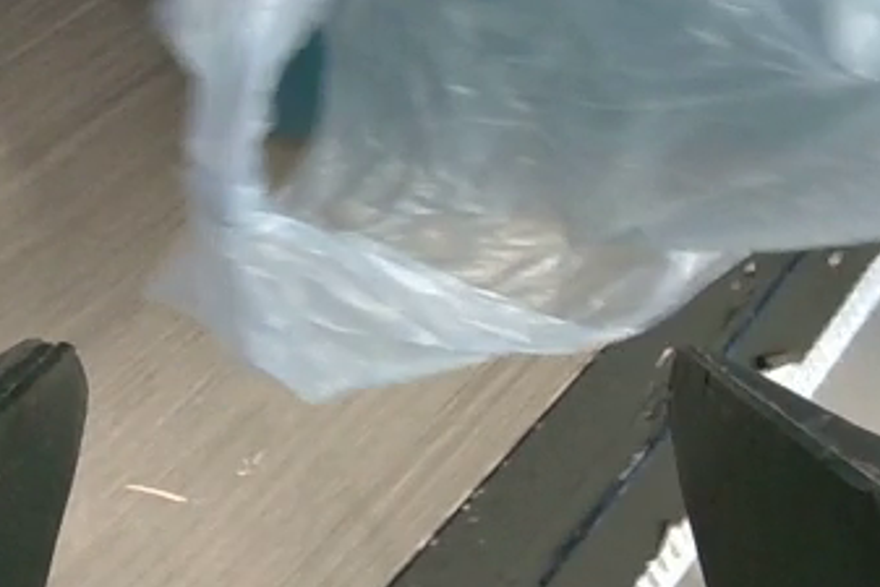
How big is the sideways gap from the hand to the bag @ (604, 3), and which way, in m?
right 0.042
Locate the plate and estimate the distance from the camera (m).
Plate not visible
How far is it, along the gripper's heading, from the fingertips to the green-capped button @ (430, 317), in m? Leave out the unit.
Not in the image
